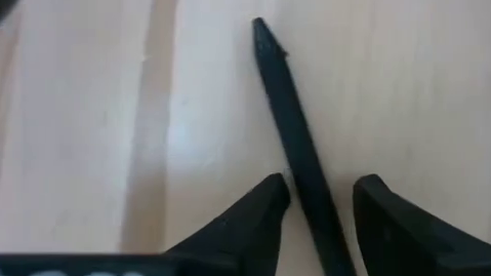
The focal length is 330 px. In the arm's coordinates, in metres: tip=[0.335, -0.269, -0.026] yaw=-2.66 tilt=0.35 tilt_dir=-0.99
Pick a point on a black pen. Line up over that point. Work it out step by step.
Black pen: pixel (290, 131)
Spot straight below the gripper: (317, 192)
Gap right in the picture ≈ -0.009 m
Gap up in the picture ≈ 0.020 m
Picture right, in the arm's axes = (cos(yaw), sin(yaw)) = (cos(-2.66), sin(-2.66)) = (-0.886, -0.463)
Picture up, in the arm's axes = (-sin(yaw), cos(yaw)) = (0.463, -0.886)
Move = gap right * picture right + gap up * picture up = -0.009 * (-0.886, -0.463) + 0.020 * (0.463, -0.886) = (0.017, -0.014) m
Target = tip + move = (0.335, -0.269) + (0.017, -0.014) = (0.352, -0.283) m
Distance to move = sqrt(0.017^2 + (-0.014)^2) = 0.022 m
Lined up to begin with (within 0.02 m)? 0.022 >= 0.02, so no
